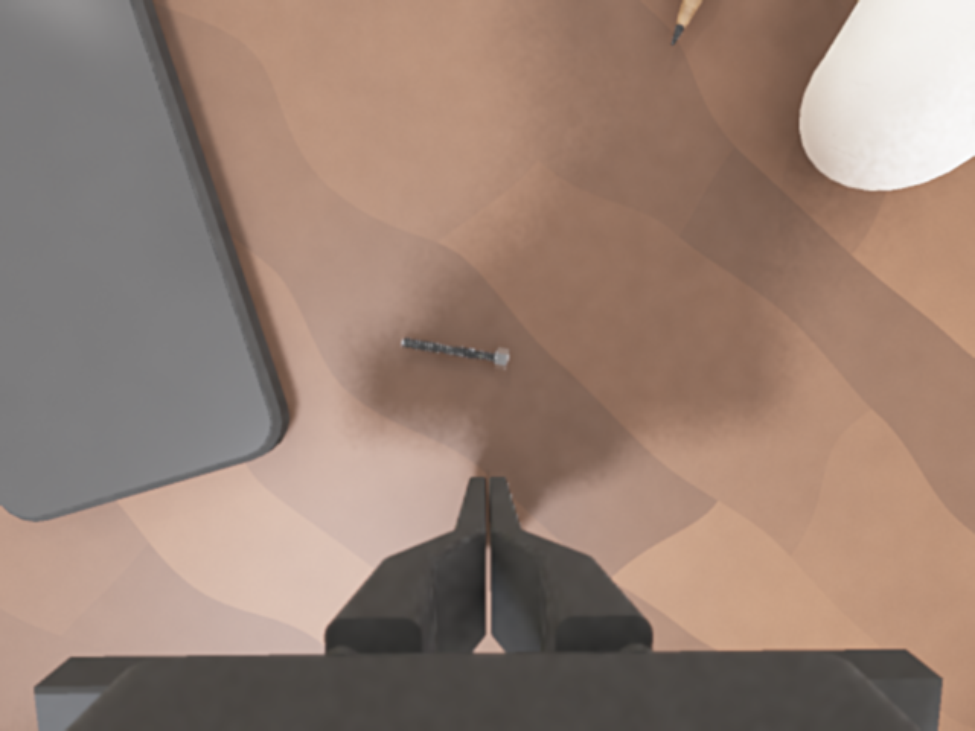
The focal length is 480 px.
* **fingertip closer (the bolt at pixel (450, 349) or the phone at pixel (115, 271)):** the bolt
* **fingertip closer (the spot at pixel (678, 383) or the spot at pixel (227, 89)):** the spot at pixel (678, 383)
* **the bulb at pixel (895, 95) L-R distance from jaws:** right 3.0 inches
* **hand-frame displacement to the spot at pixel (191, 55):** left 2.8 inches, up 4.5 inches, forward 0.2 inches
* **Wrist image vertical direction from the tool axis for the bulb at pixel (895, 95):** up
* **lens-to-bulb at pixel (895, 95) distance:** 3.5 inches
